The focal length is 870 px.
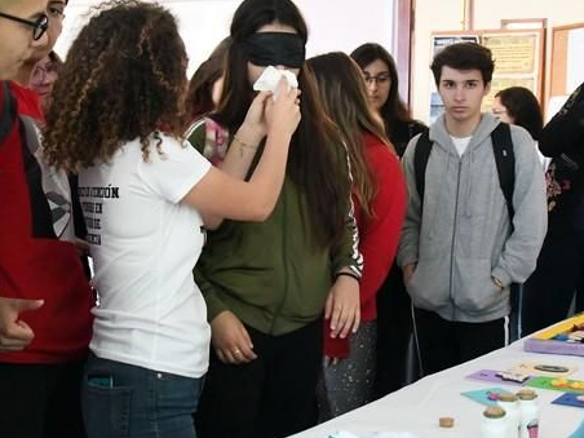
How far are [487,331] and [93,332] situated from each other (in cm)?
127

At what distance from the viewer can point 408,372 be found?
2663 mm

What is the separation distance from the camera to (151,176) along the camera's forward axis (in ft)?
4.69

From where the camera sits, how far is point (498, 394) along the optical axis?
1.46m

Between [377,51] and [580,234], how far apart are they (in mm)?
907

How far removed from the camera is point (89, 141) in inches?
56.7

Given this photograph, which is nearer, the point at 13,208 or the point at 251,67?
the point at 13,208

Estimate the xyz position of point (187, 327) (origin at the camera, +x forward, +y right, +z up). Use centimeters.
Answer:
(148, -18, -18)

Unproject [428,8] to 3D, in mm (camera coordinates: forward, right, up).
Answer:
(4107, 647, 1000)

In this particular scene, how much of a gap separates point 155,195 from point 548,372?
0.85 m

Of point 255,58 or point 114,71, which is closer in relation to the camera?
point 114,71

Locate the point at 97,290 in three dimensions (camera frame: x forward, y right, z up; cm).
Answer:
(151, -34, -12)

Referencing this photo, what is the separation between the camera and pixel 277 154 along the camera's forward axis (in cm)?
160

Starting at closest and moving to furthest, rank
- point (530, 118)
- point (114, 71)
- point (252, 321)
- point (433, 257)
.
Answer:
point (114, 71) → point (252, 321) → point (433, 257) → point (530, 118)

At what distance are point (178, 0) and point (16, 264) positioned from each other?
11.0 ft

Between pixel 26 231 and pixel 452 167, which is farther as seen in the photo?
pixel 452 167

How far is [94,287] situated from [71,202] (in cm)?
17

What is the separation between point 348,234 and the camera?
1895 millimetres

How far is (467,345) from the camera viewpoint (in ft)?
7.96

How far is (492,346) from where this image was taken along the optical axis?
2420mm

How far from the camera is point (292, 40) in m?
1.77

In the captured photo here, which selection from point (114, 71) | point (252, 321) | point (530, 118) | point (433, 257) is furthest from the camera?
point (530, 118)

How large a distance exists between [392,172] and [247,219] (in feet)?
2.66
